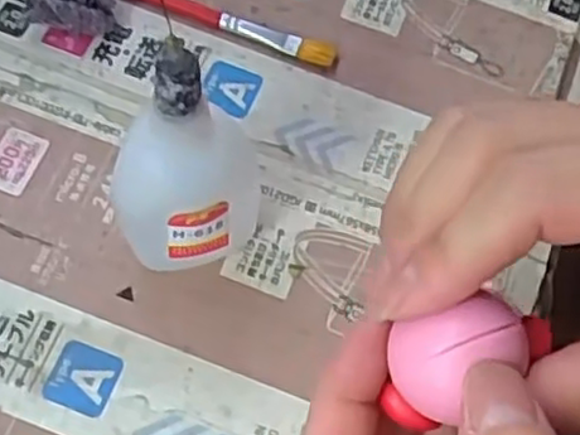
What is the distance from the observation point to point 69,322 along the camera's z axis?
267 millimetres

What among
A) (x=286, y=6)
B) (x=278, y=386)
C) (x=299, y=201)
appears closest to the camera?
(x=278, y=386)

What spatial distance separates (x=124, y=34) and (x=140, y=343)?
0.392 feet

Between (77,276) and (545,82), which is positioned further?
(545,82)

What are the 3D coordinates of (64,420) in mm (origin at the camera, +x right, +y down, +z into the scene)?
(-68, 62, 254)

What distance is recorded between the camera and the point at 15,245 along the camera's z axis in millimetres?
277

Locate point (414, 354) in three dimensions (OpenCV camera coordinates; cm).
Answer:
(2.5, 2.8, 16.9)

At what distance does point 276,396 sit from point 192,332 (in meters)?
0.03

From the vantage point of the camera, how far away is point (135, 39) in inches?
12.32

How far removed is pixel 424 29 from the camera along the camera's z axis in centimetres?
32.3

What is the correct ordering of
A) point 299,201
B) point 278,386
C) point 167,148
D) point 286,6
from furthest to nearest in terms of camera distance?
point 286,6 > point 299,201 > point 278,386 > point 167,148

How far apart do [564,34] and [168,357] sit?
0.640 ft

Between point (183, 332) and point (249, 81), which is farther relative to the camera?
point (249, 81)

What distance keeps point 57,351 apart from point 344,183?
4.38 inches

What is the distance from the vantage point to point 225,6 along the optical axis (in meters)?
0.32

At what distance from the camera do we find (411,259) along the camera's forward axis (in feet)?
0.57

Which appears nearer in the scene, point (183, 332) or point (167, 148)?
point (167, 148)

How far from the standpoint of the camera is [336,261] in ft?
0.92

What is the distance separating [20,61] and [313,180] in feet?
0.38

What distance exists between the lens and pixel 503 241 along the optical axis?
16.0 cm

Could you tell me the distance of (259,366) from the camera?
0.869ft

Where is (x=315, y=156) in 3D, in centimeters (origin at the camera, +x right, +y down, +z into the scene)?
(0.9, -2.2, 29.7)

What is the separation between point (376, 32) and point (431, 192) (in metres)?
0.16
